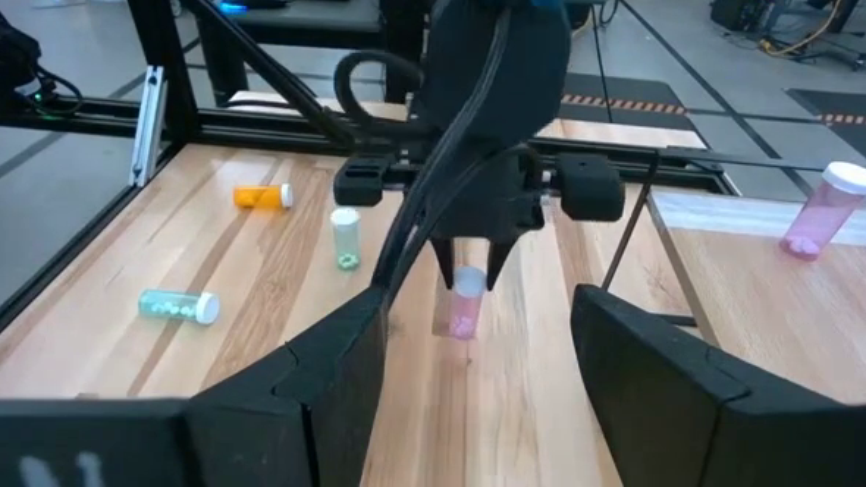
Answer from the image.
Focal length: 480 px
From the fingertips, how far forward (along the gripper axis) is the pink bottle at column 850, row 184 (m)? That'd be 0.170 metres.
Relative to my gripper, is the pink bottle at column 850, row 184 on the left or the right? Right, no doubt.
